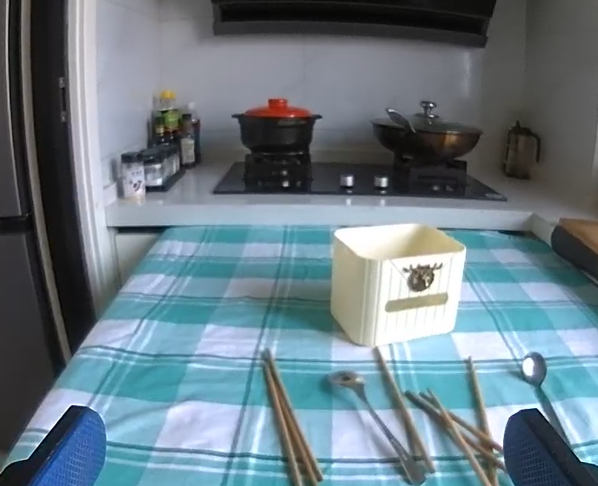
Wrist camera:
Q: Point (178, 460) — depth?
[A] 59.5 cm
[B] 28.9 cm
[C] 20.2 cm
[D] 41.5 cm
A: D
Q: Which sits closer to the camera, point (52, 348) or point (411, 251), in this frame?
[A] point (411, 251)
[B] point (52, 348)
A: A
Q: Which one's further back, point (290, 227) or point (586, 430)?
[A] point (290, 227)
[B] point (586, 430)
A: A
Q: What's the depth to point (68, 437)?
[A] 9.2 cm
[B] 4.8 cm
A: A
